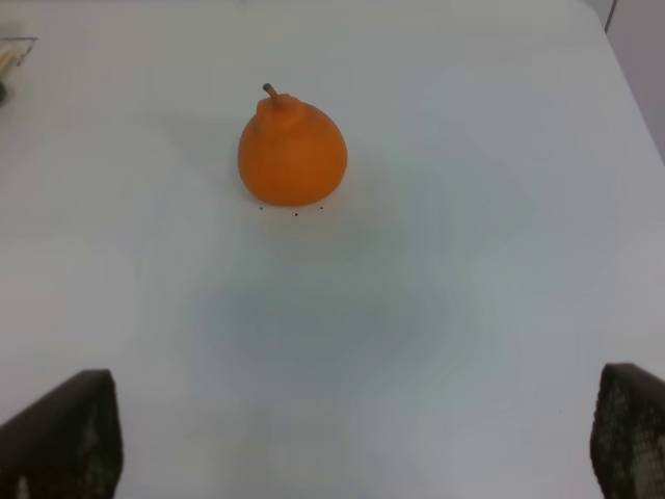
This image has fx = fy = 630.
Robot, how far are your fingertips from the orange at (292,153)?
35.1 centimeters away.
